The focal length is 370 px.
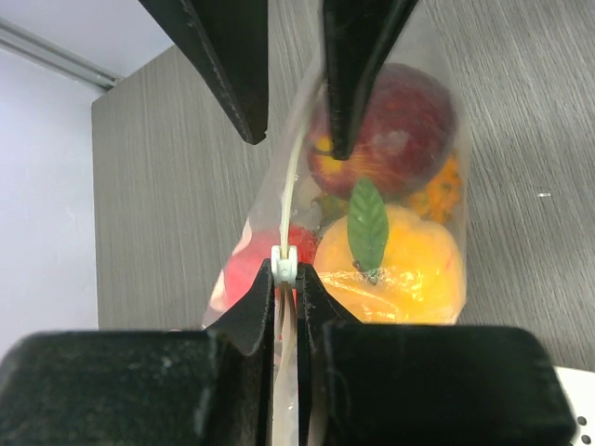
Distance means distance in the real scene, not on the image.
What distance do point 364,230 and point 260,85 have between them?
0.078m

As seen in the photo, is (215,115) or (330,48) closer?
(330,48)

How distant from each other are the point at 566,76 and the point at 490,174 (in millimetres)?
91

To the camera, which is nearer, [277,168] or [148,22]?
[277,168]

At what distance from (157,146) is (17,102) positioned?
0.227 meters

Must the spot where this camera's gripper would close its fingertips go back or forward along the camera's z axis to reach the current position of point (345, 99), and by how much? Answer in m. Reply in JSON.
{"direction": "back", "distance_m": 0.049}

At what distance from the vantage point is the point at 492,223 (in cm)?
29.8

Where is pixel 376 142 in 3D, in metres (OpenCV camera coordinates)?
(0.038, -0.039, 0.174)

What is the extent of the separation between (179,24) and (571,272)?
30.4 centimetres

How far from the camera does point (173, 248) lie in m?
0.492

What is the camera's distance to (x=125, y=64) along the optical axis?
0.630 metres

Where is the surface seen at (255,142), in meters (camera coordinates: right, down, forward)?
(-0.016, -0.031, 0.137)

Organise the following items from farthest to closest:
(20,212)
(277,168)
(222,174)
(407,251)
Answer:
(20,212) > (222,174) > (277,168) > (407,251)

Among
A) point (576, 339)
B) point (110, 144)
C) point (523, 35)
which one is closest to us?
point (576, 339)

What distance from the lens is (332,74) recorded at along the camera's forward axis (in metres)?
0.093

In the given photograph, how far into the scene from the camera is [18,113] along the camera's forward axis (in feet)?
1.774

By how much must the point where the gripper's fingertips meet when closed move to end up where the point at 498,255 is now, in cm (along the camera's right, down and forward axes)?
(16.5, 0.6, 14.4)

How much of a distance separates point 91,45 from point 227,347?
0.699 metres

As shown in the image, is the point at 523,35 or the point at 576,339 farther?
the point at 523,35

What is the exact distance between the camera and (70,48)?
22.87 inches

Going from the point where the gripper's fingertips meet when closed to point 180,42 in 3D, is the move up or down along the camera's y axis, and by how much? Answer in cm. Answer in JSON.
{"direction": "up", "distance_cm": 6.7}

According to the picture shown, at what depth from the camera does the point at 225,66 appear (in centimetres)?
10.4

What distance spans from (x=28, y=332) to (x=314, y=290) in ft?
1.778

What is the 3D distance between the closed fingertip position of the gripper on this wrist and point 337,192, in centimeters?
4.9

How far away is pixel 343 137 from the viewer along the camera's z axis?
0.116 meters

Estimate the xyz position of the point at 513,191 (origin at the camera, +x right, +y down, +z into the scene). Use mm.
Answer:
(174, -27, 293)

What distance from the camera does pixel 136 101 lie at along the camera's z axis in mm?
575
